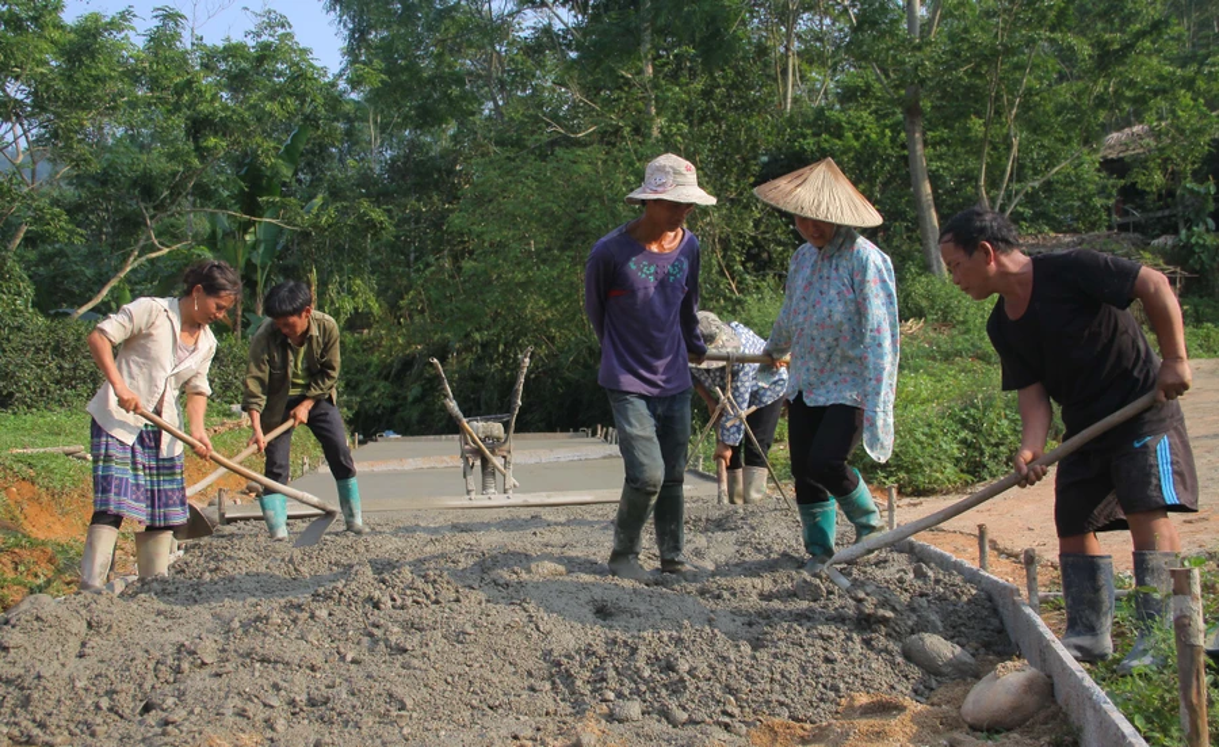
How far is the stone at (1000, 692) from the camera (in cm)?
297.9
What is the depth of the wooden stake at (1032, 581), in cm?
344.1
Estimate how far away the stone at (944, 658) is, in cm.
343.9
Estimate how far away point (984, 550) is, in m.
4.258
